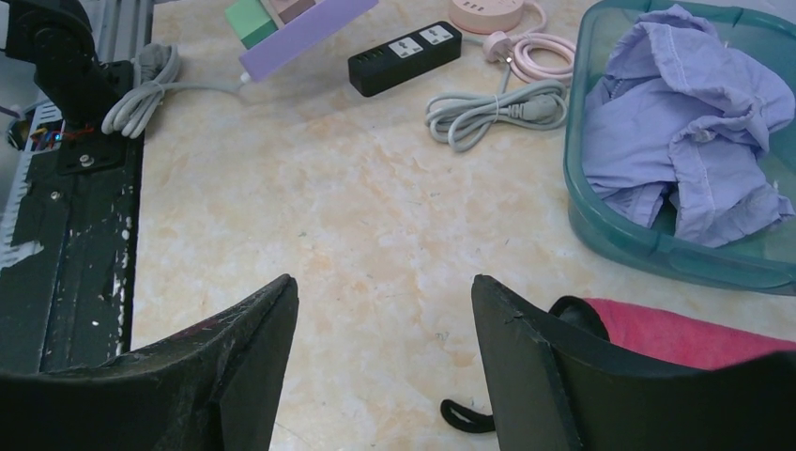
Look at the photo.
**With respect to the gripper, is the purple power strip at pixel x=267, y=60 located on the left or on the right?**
Left, I think.

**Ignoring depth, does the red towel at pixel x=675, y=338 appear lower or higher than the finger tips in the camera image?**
In the camera image, the red towel at pixel x=675, y=338 appears lower than the finger tips.

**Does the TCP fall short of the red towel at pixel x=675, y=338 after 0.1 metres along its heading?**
No.

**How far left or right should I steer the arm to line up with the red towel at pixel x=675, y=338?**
I'd say 230 millimetres to the right.

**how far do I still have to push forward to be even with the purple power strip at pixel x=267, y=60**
Around 333 millimetres forward.

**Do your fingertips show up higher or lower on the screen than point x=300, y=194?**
In the photo, the fingertips appear lower than point x=300, y=194.

